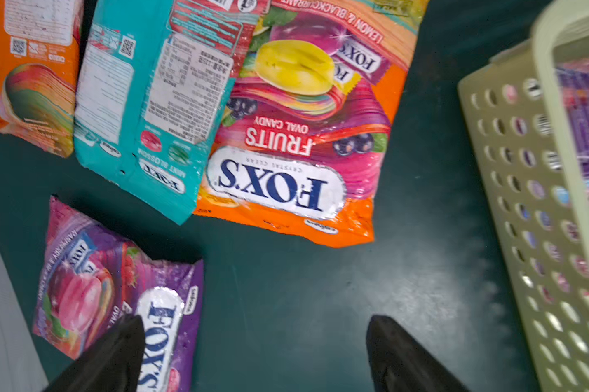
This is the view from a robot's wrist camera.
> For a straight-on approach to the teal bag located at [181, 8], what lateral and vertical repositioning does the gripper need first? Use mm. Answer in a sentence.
The lateral and vertical move bringing the gripper in line with the teal bag located at [181, 8] is 47 mm to the left and 97 mm up.
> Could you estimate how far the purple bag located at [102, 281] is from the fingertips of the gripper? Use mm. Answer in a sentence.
The straight-line distance between the gripper tips and the purple bag located at [102, 281] is 181 mm.
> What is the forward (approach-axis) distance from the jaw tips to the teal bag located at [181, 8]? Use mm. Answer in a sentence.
The forward distance from the fingertips along the gripper's axis to the teal bag located at [181, 8] is 140 mm.
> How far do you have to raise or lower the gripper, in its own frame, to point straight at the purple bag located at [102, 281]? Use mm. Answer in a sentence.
The TCP, moving up or down in the gripper frame to center on the purple bag located at [102, 281], needs to go 84 mm down.
